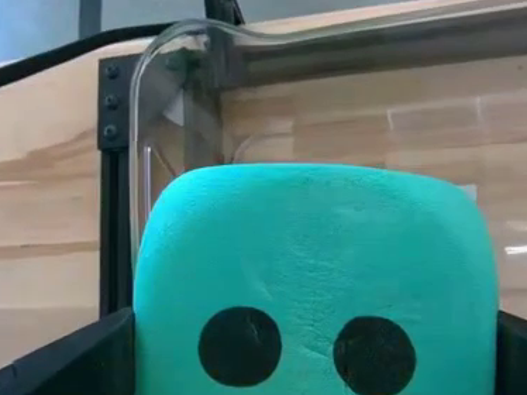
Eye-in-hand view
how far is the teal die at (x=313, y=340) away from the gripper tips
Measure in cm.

Around 2.0 centimeters.

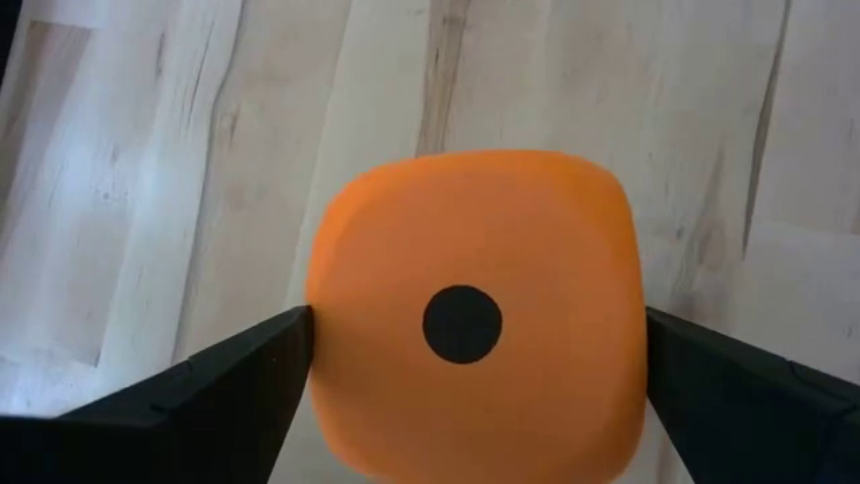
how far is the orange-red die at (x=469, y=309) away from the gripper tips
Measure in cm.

Around 0.9 centimeters.

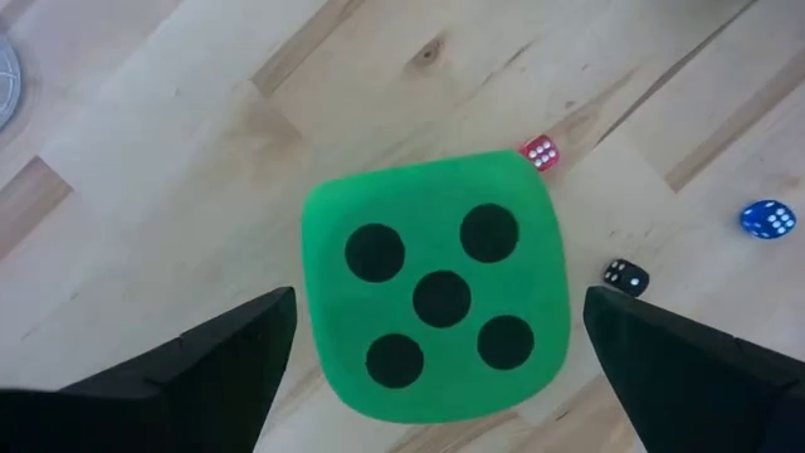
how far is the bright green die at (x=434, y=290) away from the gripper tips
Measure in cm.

Around 0.8 centimeters.

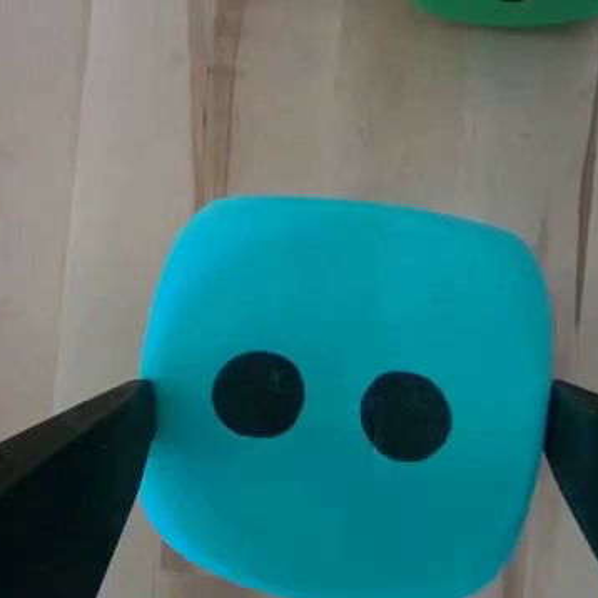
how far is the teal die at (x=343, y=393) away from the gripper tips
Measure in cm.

Around 0.3 centimeters.

